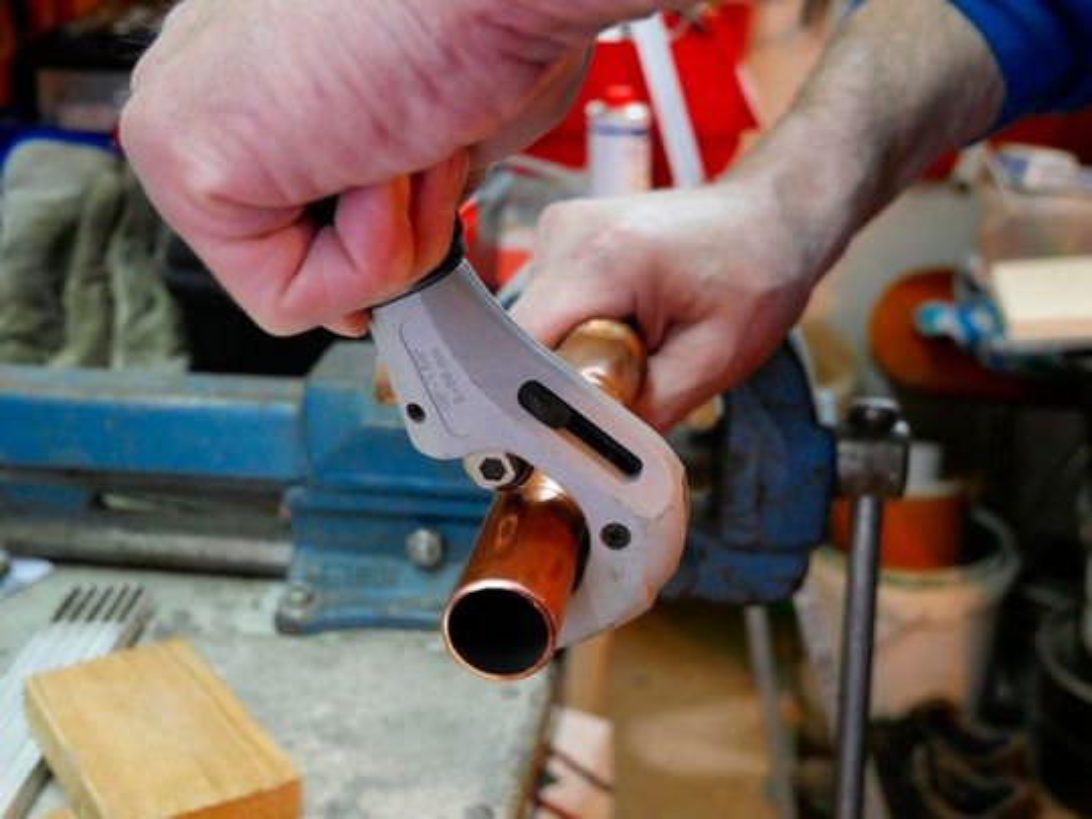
farther from camera: point (775,247) than the copper pipe? Yep.
Order point (751,524) and the pipe cutter tool at pixel (534,427) by distance to the camera: which is closest? pipe cutter tool at pixel (534,427)
Can you measure the pipe cutter tool at pixel (534,427) to the copper pipe at pixel (534,538)? (Unit: centimetres) No need to be exact. Leave out the unit. 3
distance point (775,247) and point (751,524)
(Unit: centimetres) No need to be exact. Leave out the unit. 13
Please verify whether the lens is less than 36 cm from point (334,261). Nope.
How far is point (439,39) located from point (334,261)? (Unit: centimetres) No need to be exact. Leave out the unit. 7
